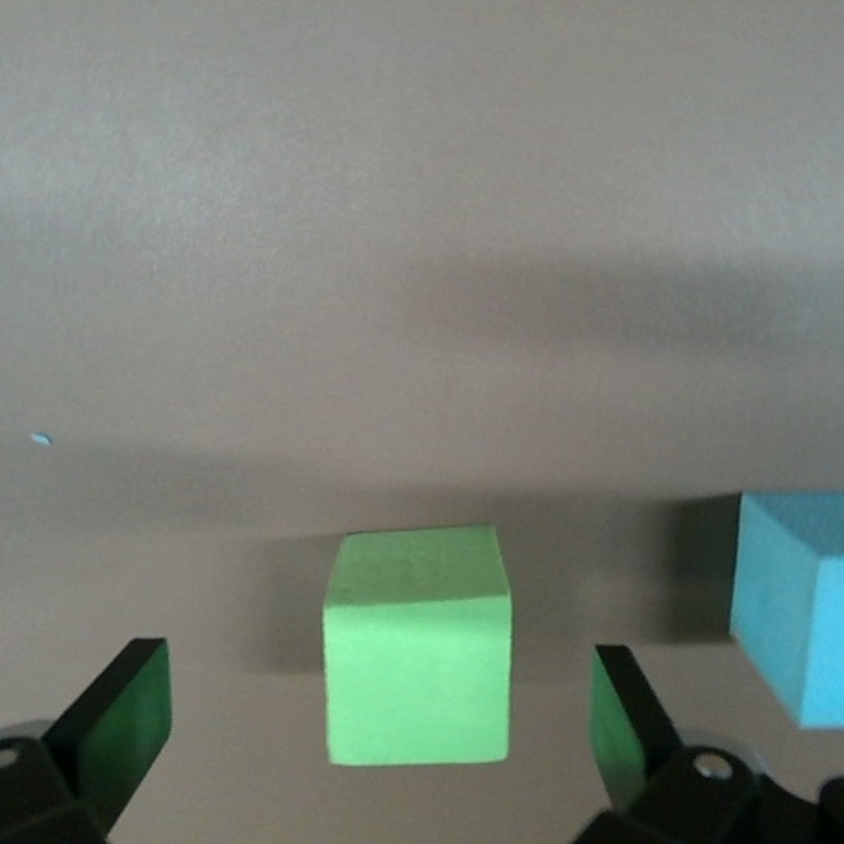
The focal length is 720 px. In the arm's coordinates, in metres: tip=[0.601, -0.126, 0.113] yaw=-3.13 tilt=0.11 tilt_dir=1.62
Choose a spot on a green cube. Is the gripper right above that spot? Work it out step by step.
Green cube: pixel (417, 598)
Spot straight below the gripper: (398, 506)
Gap right in the picture ~ 0.008 m
Gap up in the picture ~ -0.011 m
Picture right, in the arm's axes = (cos(yaw), sin(yaw)) = (cos(-3.13), sin(-3.13)) = (-1.000, -0.012)
Picture up, in the arm's axes = (-sin(yaw), cos(yaw)) = (0.012, -1.000)
Move = gap right * picture right + gap up * picture up = 0.008 * (-1.000, -0.012) + (-0.011) * (0.012, -1.000) = (-0.008, 0.011) m
Goal = tip + move = (0.601, -0.126) + (-0.008, 0.011) = (0.593, -0.115) m
Distance to move = sqrt((-0.008)**2 + 0.011**2) = 0.014 m
Lined up (within 0.02 m)? 0.014 < 0.02, so yes
